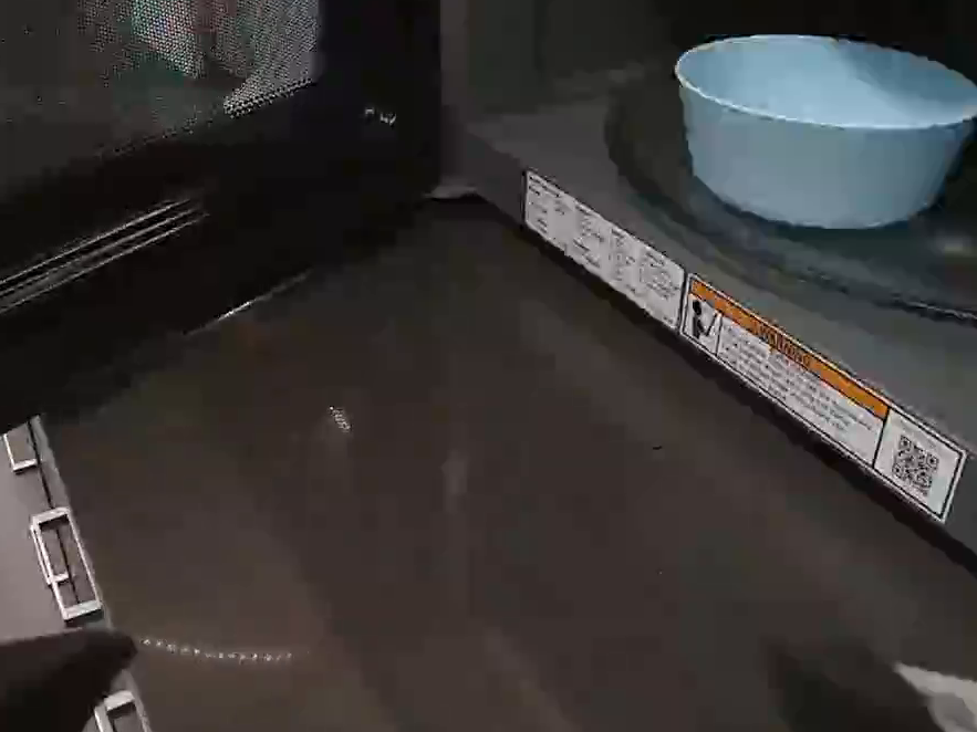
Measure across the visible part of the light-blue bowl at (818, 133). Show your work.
Actual size ≈ 10.2 cm
Opposite edges: (683, 115), (959, 150)
Size in pixels = √((959 − 683)² + (150 − 115)²) = 278 px
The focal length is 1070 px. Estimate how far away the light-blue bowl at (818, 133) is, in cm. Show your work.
Distance from the camera = focal length × actual size ÷ size in pixels = 1070 × 10.2 ÷ 278 = 39.3 cm
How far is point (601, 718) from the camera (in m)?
0.288
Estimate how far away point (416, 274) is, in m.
0.505
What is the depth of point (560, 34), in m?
0.551
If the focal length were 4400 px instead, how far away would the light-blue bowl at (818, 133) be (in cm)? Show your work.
Distance from the camera = focal length × actual size ÷ size in pixels = 4400 × 10.2 ÷ 278 = 161.4 cm
